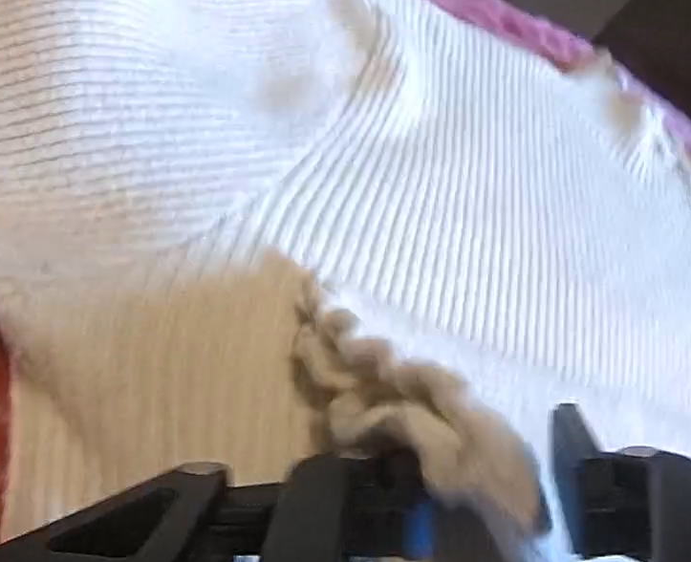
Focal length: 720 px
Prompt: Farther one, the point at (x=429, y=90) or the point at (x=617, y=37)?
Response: point at (x=617, y=37)

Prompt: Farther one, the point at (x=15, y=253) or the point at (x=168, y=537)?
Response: point at (x=15, y=253)

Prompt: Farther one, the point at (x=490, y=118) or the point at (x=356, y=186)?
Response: point at (x=490, y=118)

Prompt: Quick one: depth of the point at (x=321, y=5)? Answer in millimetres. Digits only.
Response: 226

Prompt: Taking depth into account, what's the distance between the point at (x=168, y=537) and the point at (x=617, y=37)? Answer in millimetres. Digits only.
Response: 1674

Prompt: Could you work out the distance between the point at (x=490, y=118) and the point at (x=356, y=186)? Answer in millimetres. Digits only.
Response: 75

